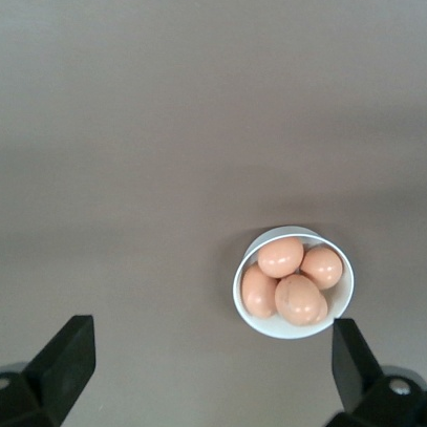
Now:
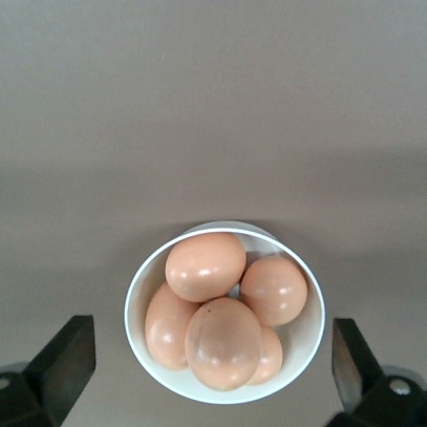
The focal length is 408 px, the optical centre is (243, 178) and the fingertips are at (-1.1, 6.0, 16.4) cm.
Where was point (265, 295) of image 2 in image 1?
[319, 272]
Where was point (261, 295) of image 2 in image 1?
[316, 272]
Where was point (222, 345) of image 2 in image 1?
[300, 301]
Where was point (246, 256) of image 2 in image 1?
[303, 247]
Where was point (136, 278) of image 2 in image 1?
[241, 266]
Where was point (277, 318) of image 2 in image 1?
[326, 284]
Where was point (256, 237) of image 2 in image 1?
[309, 237]
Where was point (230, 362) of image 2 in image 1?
[305, 310]
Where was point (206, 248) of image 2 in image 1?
[281, 246]
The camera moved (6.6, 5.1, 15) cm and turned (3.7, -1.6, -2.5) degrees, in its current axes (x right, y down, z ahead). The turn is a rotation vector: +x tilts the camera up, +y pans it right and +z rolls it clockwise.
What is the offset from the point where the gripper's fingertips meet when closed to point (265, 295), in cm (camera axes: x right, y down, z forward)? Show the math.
Match in image 1: (319, 272)
Lens distortion: small
Corrected for the turn = (319, 272) rotated by (-3.7, 1.6, 2.5) degrees = (327, 304)
Shift in x = 327 - 265 = 62 px
Pixels from centre = 327 - 243 = 84 px
Depth = (focal length * move right - pixels from centre * move ahead) / shift = (408 * 6.6 - 84 * 15) / 62 = (2692.8 - 1260) / 62 = 1432.8 / 62 = 23.1 cm
Right of the camera = (x - centre x) * depth / focal length = (265 - 243) * 23.1 / 408 = 1.2 cm
Down from the camera = (y - centre y) * depth / focal length = (295 - 178) * 23.1 / 408 = 6.6 cm
From the fingertips = (right, down, depth) - fingertips = (1.2, 6.6, 23.1) - (-1.1, 6.0, 16.4) = (2.3, 0.6, 6.7) cm
Between the fingers? no
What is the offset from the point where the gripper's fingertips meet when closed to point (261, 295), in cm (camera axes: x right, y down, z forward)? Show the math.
Match in image 1: (316, 272)
Lens distortion: small
Corrected for the turn = (316, 272) rotated by (-3.7, 1.6, 2.5) degrees = (324, 304)
Shift in x = 324 - 261 = 63 px
Pixels from centre = 324 - 243 = 81 px
Depth = (focal length * move right - pixels from centre * move ahead) / shift = (408 * 6.6 - 81 * 15) / 63 = (2692.8 - 1215) / 63 = 1477.8 / 63 = 23.5 cm
Right of the camera = (x - centre x) * depth / focal length = (261 - 243) * 23.5 / 408 = 1.0 cm
Down from the camera = (y - centre y) * depth / focal length = (295 - 178) * 23.5 / 408 = 6.7 cm
From the fingertips = (right, down, depth) - fingertips = (1.0, 6.7, 23.5) - (-1.1, 6.0, 16.4) = (2.1, 0.7, 7.1) cm
Between the fingers? no
